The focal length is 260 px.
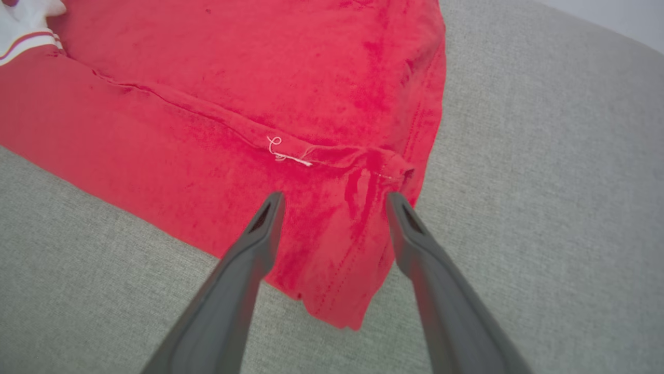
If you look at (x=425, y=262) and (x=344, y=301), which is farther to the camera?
(x=344, y=301)

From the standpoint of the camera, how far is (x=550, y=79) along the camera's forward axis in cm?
21.1

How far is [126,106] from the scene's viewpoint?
176 mm

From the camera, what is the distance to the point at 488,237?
0.534 ft

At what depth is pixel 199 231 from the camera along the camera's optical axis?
0.154 metres

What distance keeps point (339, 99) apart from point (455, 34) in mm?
132

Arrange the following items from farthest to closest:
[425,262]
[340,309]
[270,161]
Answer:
[270,161] > [340,309] > [425,262]

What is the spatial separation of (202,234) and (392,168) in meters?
0.120

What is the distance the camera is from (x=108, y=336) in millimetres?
144

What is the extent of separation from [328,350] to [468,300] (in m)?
0.108

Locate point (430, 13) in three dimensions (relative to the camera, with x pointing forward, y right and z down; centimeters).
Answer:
(18.7, 7.4, -12.7)

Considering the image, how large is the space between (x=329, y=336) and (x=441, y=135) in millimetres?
151

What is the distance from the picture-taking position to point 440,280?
0.070 m

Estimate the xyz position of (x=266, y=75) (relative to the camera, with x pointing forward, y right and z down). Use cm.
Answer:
(19.2, -4.8, -8.2)

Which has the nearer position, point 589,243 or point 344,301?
point 344,301

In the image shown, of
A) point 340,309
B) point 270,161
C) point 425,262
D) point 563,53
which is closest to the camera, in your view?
point 425,262

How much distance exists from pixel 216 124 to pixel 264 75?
54mm

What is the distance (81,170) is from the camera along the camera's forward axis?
165 mm

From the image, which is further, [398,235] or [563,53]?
[563,53]

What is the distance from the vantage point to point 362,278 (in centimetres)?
13.8

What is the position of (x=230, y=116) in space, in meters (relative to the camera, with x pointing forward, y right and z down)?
(0.166, -0.066, -0.045)

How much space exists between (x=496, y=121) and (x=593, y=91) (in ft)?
0.366

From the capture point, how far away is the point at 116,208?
0.161 meters
